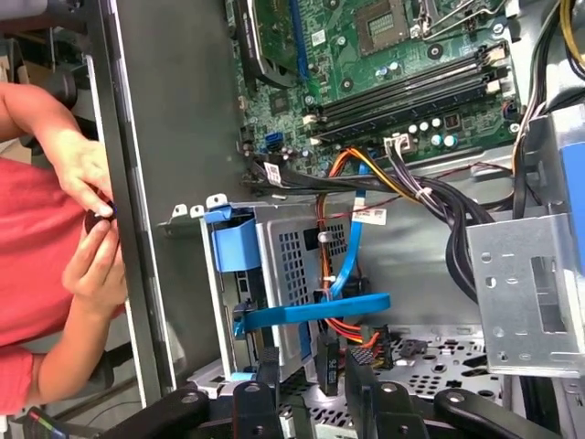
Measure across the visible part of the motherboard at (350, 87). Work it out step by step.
Actual size ~ 25.5 cm
Opposite edges: (238, 87), (515, 87)
Size in pixels = 515 - 238 = 277 px
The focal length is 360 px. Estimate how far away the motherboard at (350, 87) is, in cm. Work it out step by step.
Depth = focal length * actual size / size in pixels = 360 * 25.5 / 277 = 33.1 cm
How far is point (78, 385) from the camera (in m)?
0.649
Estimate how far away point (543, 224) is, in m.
0.133
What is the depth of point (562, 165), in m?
0.126
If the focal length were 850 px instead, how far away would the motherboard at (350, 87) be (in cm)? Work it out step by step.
Depth = focal length * actual size / size in pixels = 850 * 25.5 / 277 = 78.2 cm
